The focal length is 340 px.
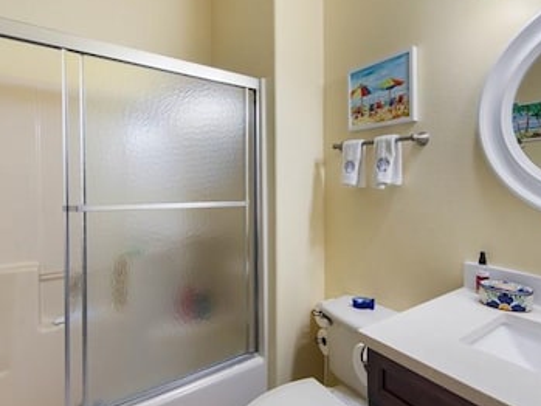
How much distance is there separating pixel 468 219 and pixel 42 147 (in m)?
1.98

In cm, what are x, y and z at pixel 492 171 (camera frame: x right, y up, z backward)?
(76, 11, -107)

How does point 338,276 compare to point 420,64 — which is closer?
point 420,64

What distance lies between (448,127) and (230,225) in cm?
111

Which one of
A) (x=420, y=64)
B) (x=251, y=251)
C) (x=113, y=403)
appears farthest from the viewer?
(x=251, y=251)

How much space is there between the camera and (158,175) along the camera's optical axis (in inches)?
61.9

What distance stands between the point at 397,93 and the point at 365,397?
1.23 meters

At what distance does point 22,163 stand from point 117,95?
663 mm

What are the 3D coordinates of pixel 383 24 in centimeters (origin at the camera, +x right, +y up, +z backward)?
(52, 82, -141)

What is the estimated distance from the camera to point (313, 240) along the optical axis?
182 cm

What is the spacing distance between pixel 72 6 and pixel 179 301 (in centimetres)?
165

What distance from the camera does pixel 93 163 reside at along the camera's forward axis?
146 cm

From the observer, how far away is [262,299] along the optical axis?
1785mm

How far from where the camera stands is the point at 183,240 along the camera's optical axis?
1.68m

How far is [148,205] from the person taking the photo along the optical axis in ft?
5.10

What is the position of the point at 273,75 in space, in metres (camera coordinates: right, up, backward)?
(0.03, 0.64, -1.64)

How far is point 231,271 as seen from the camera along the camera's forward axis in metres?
1.81

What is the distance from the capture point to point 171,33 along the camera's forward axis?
2.14 metres

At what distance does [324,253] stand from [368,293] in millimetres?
342

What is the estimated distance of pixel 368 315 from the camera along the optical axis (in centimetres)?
144

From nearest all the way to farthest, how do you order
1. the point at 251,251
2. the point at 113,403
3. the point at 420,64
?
1. the point at 420,64
2. the point at 113,403
3. the point at 251,251

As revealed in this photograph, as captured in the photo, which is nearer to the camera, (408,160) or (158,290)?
(408,160)

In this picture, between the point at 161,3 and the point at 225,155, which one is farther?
the point at 161,3
